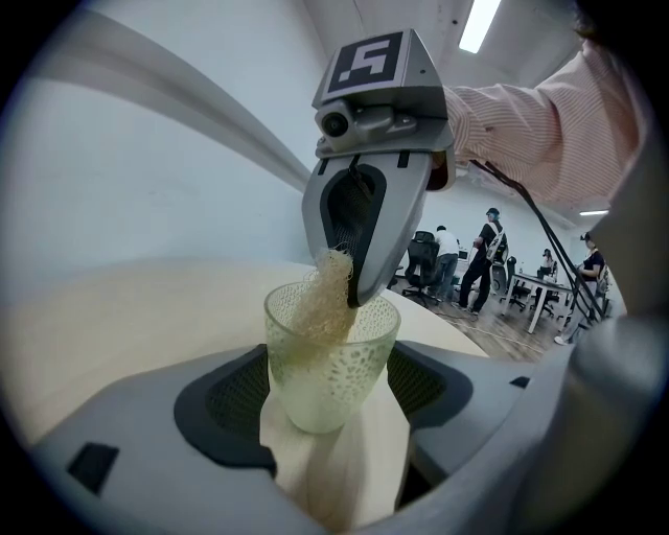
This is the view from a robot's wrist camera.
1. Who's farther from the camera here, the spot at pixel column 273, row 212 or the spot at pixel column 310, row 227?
the spot at pixel column 273, row 212
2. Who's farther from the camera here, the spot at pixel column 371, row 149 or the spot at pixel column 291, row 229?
the spot at pixel column 291, row 229
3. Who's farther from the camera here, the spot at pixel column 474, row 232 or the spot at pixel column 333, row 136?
the spot at pixel column 474, row 232
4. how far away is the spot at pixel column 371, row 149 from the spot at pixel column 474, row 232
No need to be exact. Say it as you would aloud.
four hundred sixty-eight centimetres
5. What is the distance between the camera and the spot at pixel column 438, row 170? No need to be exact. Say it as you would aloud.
eleven centimetres
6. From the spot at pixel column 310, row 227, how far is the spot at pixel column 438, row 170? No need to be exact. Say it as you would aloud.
twelve centimetres
